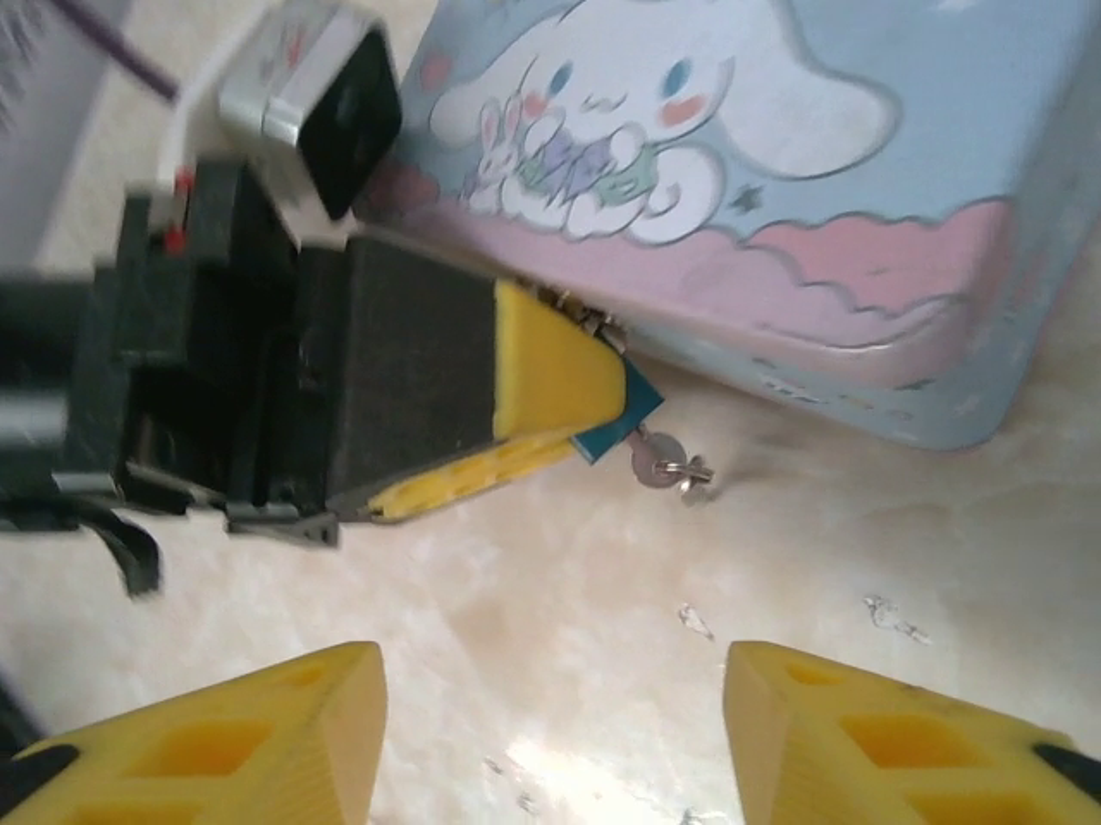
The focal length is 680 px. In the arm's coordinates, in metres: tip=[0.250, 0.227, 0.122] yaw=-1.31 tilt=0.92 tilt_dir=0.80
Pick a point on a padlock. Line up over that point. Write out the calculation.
Padlock: pixel (639, 396)
Where the gripper would land: (781, 650)
Error right in the image ≈ -0.015 m
Error up in the image ≈ 0.062 m
Image right, in the arm's axes = (cos(yaw), sin(yaw)) = (cos(-1.31), sin(-1.31)) = (0.258, -0.966)
Image up, in the arm's axes = (-sin(yaw), cos(yaw)) = (0.966, 0.258)
Move = error right × image right + error up × image up = -0.015 × (0.258, -0.966) + 0.062 × (0.966, 0.258) = (0.056, 0.030) m
New position = tip + move = (0.250, 0.227) + (0.056, 0.030) = (0.306, 0.257) m
Distance to move = √(0.056² + 0.030²) = 0.064 m
Lined up to begin with (within 0.02 m)? 0.064 ≥ 0.02, so no
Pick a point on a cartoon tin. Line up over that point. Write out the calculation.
Cartoon tin: pixel (826, 189)
Where the gripper would land: (781, 650)
Error right in the image ≈ 0.040 m
Error up in the image ≈ 0.077 m
Image right, in the arm's axes = (cos(yaw), sin(yaw)) = (cos(-1.31), sin(-1.31)) = (0.258, -0.966)
Image up, in the arm's axes = (-sin(yaw), cos(yaw)) = (0.966, 0.258)
Move = error right × image right + error up × image up = 0.040 × (0.258, -0.966) + 0.077 × (0.966, 0.258) = (0.085, -0.019) m
New position = tip + move = (0.250, 0.227) + (0.085, -0.019) = (0.335, 0.208) m
Distance to move = √(0.085² + (-0.019)²) = 0.087 m
Lined up to begin with (within 0.02 m)? 0.087 ≥ 0.02, so no
